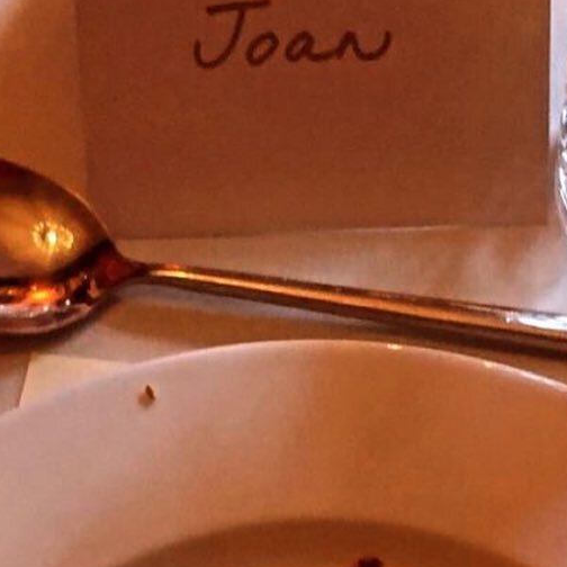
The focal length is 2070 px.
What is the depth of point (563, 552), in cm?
37.0
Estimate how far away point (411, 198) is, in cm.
41.5
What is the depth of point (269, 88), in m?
0.398
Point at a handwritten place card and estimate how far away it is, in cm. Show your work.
Position in the image: (315, 54)
Edges: (80, 54), (547, 57)
Span in the image = sqrt((547 - 80)**2 + (57 - 54)**2) = 467 px
True span ~ 8.9 cm
Distance from the camera = focal length * true span / span in the image = 2070 * 8.9 / 467 = 39.4 cm
